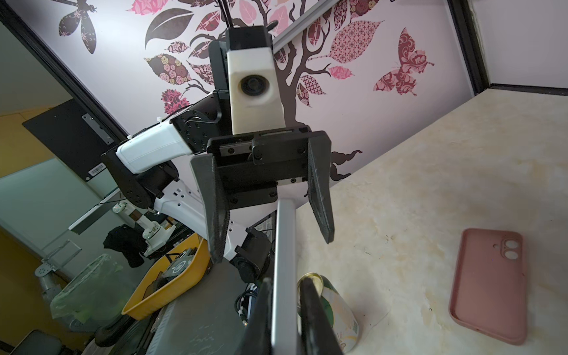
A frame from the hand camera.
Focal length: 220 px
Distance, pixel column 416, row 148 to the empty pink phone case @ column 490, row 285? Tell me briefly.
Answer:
0.40 m
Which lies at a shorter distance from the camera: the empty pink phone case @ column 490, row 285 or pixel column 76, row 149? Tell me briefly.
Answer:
It's the empty pink phone case @ column 490, row 285.
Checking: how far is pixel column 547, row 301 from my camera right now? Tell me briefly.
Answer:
Depth: 0.27 m.
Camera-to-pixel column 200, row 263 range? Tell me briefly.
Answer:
Its depth is about 0.79 m.
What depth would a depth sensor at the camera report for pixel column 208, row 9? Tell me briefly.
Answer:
Its depth is about 0.59 m.
